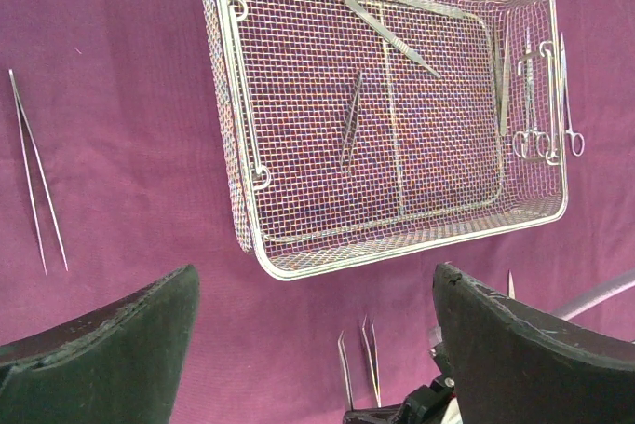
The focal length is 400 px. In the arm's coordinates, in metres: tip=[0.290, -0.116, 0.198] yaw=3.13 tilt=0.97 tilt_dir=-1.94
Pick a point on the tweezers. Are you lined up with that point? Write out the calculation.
Tweezers: pixel (17, 98)
Going straight down, the gripper lands at: (209, 250)
Offset right in the image: about -0.123 m
Offset up in the image: about 0.101 m
Image right, in the arm's axes = (cos(yaw), sin(yaw)) = (cos(3.13), sin(3.13)) = (-1.000, 0.012)
Image up, in the arm's axes = (-sin(yaw), cos(yaw)) = (-0.012, -1.000)
Move = offset right * image right + offset up * image up = -0.123 * (-1.000, 0.012) + 0.101 * (-0.012, -1.000) = (0.122, -0.102) m
New position = tip + move = (0.290, -0.116) + (0.122, -0.102) = (0.412, -0.218) m
Distance to move = sqrt(0.122^2 + (-0.102)^2) = 0.159 m
Lined up (within 0.02 m)? 0.159 >= 0.02, so no
